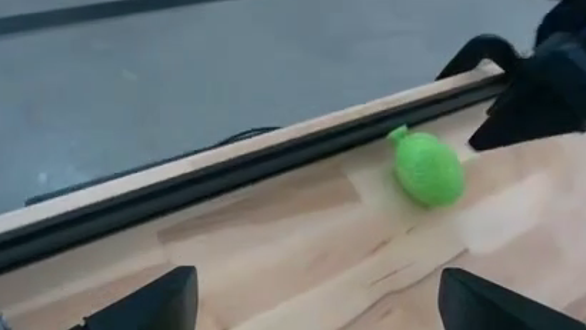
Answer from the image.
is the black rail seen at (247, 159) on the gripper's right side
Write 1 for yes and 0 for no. 0
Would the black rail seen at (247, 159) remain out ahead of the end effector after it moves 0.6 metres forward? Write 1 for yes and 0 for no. 0
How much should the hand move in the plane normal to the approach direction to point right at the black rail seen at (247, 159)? left 0.036 metres, down 0.037 metres
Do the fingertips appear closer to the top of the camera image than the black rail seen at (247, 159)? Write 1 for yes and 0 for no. 0
